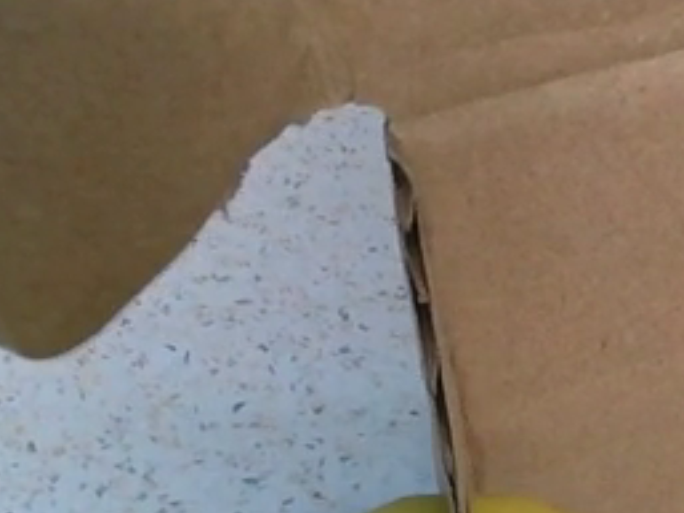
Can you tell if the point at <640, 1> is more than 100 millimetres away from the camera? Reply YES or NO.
NO.
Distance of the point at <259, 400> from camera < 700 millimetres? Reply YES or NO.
YES.
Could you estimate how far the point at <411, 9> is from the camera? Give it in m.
0.084 metres.
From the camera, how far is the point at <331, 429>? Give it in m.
0.310 metres.
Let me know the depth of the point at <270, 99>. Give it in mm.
87 millimetres.
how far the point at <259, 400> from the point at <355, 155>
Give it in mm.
112 millimetres.
